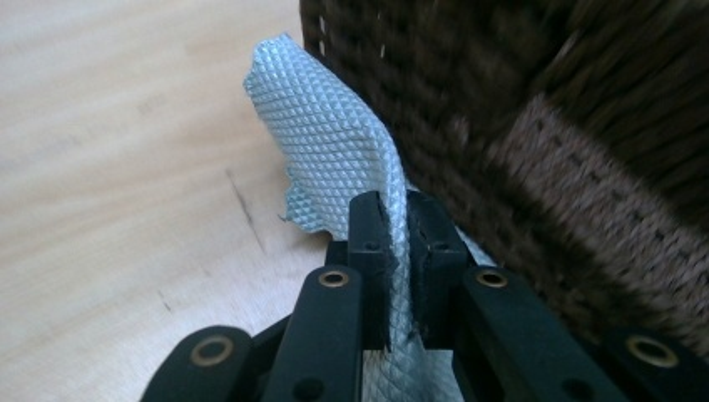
[request] Give the depth of the spot at column 114, row 196 relative to the camera.
[a] 15.8 centimeters
[b] 10.4 centimeters
[reply] [a] 15.8 centimeters
[request] Which has the larger depth value, the light blue-grey textured cloth located at column 326, row 143 or the spot at column 335, row 302?
[a] the light blue-grey textured cloth located at column 326, row 143
[b] the spot at column 335, row 302
[reply] [a] the light blue-grey textured cloth located at column 326, row 143
[request] distance from camera to the spot at column 362, row 314?
[a] 9.3 centimeters
[b] 6.3 centimeters
[reply] [b] 6.3 centimeters
[request] Say the depth of the spot at column 313, row 225.
[a] 14.5 centimeters
[b] 7.3 centimeters
[c] 3.6 centimeters
[d] 1.8 centimeters
[reply] [a] 14.5 centimeters
[request] Camera distance of the spot at column 524, row 312?
[a] 4.4 centimeters
[b] 6.2 centimeters
[reply] [b] 6.2 centimeters
[request] Based on this photo, what's the distance between the spot at column 114, row 196 and the light blue-grey textured cloth located at column 326, row 143?
[a] 21.9 centimeters
[b] 5.5 centimeters
[c] 11.0 centimeters
[reply] [c] 11.0 centimeters
[request] how far away is the spot at column 360, row 240 from the camera in this shot
[a] 27.6 centimeters
[b] 51.0 centimeters
[c] 14.9 centimeters
[d] 8.0 centimeters
[reply] [d] 8.0 centimeters
[request] Is the spot at column 321, row 181 more distant from the camera than 21 centimeters?
[a] Yes
[b] No
[reply] [b] No
